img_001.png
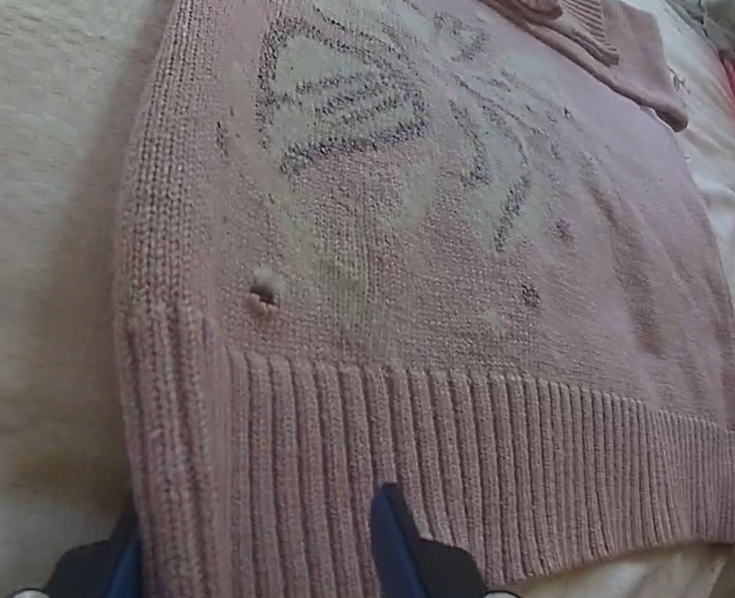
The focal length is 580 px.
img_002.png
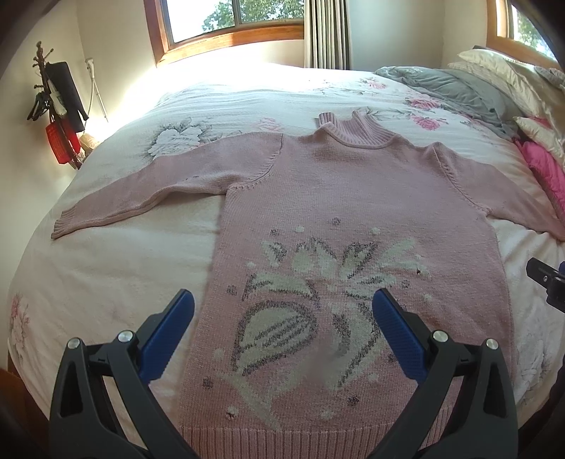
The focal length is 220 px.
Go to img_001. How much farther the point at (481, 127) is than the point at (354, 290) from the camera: 0.088 meters.
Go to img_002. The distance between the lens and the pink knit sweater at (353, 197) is 0.319 meters.
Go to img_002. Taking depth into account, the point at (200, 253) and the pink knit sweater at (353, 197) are 0.233 meters apart.
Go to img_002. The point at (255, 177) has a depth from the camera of 0.337 meters.
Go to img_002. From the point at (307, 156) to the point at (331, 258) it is 0.217 meters.
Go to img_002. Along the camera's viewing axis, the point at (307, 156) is 0.384 meters out.
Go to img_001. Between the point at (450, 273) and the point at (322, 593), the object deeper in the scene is the point at (450, 273).
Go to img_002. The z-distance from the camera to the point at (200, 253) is 0.244 meters.
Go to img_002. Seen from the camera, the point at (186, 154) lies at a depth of 0.368 meters.
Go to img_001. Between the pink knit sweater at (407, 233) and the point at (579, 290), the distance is 0.110 meters.
